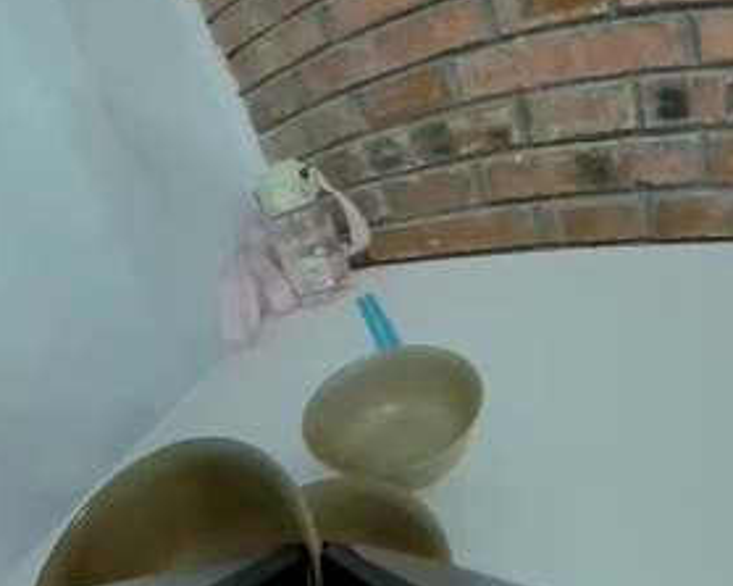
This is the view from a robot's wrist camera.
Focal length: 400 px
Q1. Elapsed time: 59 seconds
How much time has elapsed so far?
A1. 59 seconds

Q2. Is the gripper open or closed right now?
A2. The gripper looks closed, with its dark fingertips close together at the bottom edge.

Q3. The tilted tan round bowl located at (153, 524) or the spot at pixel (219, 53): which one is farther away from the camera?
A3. the spot at pixel (219, 53)

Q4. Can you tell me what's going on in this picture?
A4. A gripper at the bottom edge is by some tan bowls on a white surface, with a clear bottle, a pink item and a blue object near a brick-patterned wall.

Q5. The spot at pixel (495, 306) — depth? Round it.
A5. 40 cm

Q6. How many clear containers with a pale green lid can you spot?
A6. There is one.

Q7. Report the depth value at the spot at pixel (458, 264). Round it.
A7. 51 cm

